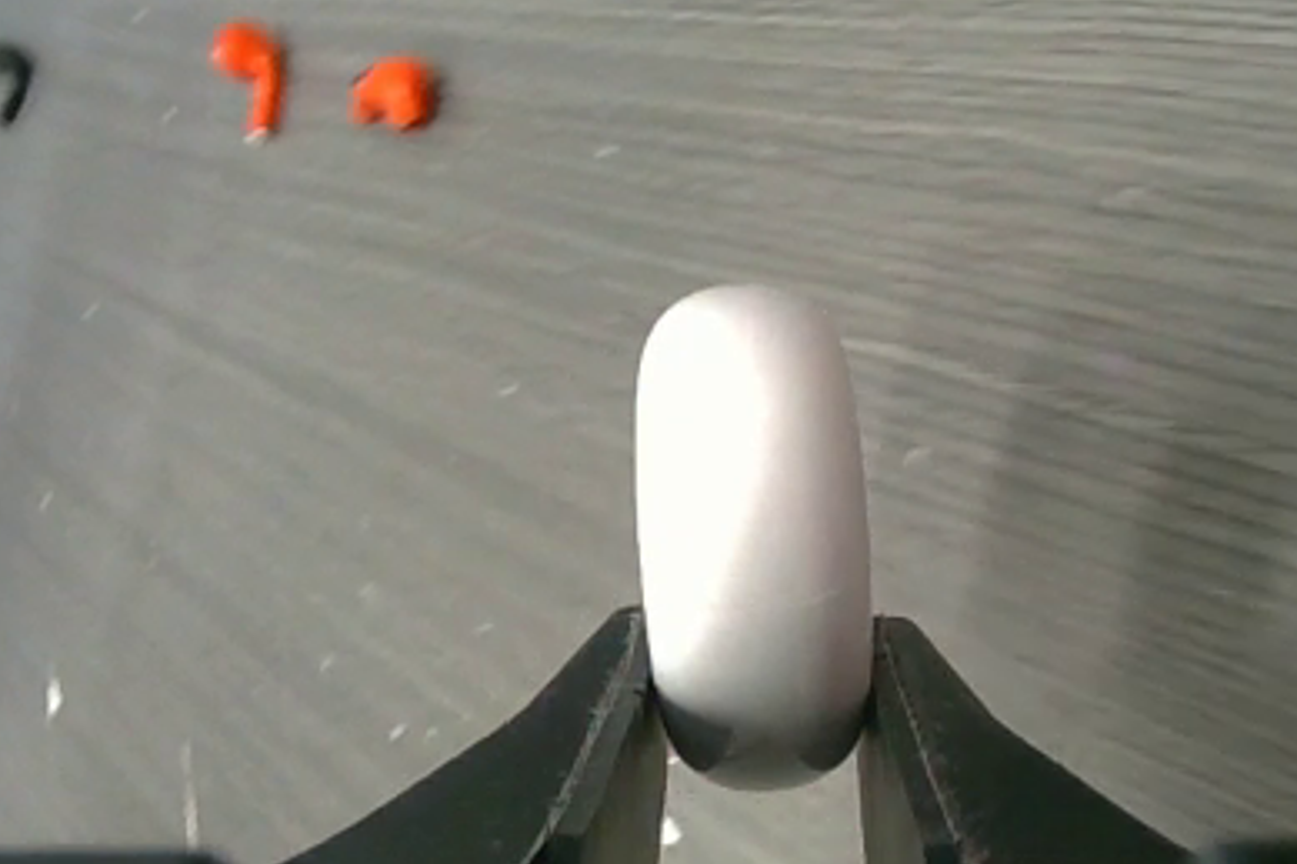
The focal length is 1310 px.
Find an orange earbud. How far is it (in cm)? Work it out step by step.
Pixel: (248, 55)
Edges: (234, 26), (280, 126)
Apparent size = sqrt((280 - 234)^2 + (126 - 26)^2) = 110 px
True size: about 3.0 cm
Distance from the camera = focal length * true size / apparent size = 1310 * 3.0 / 110 = 35.7 cm
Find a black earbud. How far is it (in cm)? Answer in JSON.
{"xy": [11, 61], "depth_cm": 50.2}
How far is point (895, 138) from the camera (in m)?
0.21
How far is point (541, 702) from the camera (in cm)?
11.4
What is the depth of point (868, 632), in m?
0.12
